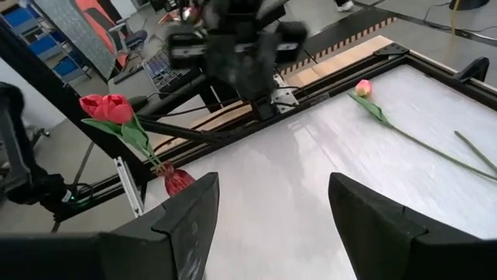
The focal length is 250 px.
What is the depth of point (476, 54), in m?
1.845
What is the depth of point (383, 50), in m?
0.667
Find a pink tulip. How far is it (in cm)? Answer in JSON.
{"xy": [363, 88], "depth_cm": 56.9}
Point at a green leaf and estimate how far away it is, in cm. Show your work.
Location: (370, 106)
Edge pixels: (357, 95), (390, 123)
Span in pixels = √((390 − 357)² + (123 − 95)²) = 43 px
Actual span ≈ 9.3 cm
Depth = focal length × actual span / span in pixels = 250 × 9.3 / 43 = 54.1 cm
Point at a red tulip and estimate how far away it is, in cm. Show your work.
Location: (118, 110)
Edge pixels: (102, 108), (132, 108)
Span in pixels = 132 − 102 = 30 px
Actual span ≈ 3.5 cm
Depth = focal length × actual span / span in pixels = 250 × 3.5 / 30 = 29.2 cm
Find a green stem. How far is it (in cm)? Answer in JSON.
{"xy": [408, 136], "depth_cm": 47.4}
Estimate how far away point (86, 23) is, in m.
3.841
